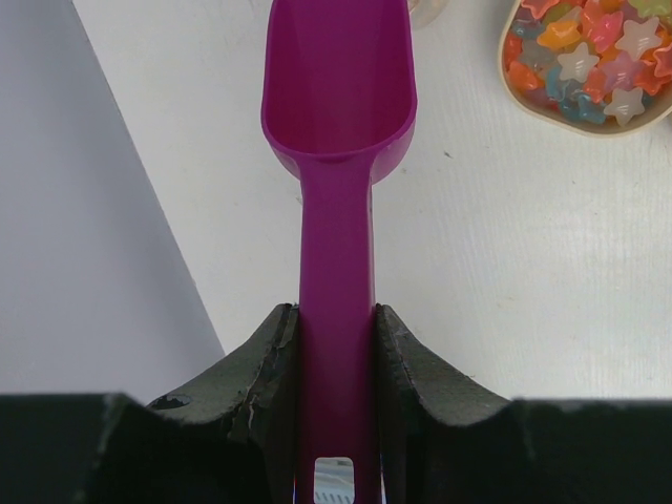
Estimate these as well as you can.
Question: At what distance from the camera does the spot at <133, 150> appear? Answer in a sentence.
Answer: In this image, the depth of the spot at <133, 150> is roughly 465 millimetres.

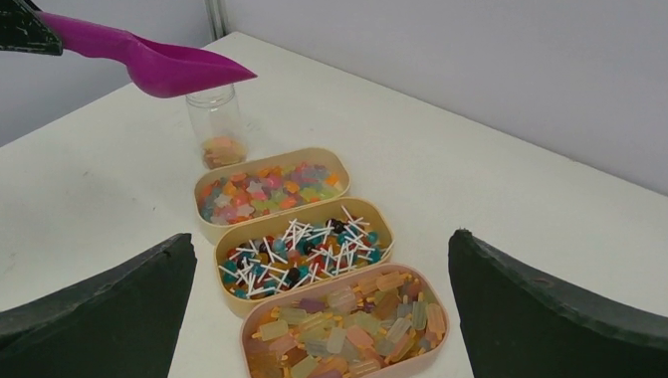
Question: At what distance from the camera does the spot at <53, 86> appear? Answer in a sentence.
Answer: In this image, the depth of the spot at <53, 86> is roughly 719 millimetres.

